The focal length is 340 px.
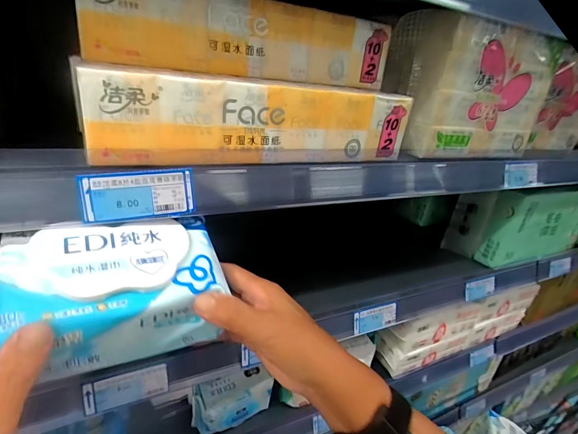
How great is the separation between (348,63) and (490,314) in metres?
0.68

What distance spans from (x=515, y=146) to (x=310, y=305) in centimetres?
78.0

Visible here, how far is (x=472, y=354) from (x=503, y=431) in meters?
0.17

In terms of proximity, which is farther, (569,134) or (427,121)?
(569,134)

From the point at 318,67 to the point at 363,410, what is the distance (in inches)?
13.37

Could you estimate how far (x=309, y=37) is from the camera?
35.1 cm

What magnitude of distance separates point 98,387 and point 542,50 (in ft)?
2.17

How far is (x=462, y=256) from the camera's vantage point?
70.9 cm

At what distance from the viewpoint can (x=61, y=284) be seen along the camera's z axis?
9.18 inches

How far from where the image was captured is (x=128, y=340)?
264mm

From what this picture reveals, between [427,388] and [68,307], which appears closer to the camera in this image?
[68,307]

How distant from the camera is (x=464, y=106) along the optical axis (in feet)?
1.36

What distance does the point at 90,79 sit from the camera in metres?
0.24

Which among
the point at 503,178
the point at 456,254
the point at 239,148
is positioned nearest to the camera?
the point at 239,148

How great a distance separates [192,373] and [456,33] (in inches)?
29.21

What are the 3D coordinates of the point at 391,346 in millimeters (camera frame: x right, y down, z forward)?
(205, 261, 674)

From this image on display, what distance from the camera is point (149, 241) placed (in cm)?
27.8

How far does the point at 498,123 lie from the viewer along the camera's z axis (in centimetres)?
45.3

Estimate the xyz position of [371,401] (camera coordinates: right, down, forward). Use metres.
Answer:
(0.068, 0.151, 0.275)

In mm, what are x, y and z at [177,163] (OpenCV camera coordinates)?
(-97, -46, 292)

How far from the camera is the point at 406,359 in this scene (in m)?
0.66

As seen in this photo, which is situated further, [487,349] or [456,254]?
[487,349]

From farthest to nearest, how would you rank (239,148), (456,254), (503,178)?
(456,254) → (503,178) → (239,148)
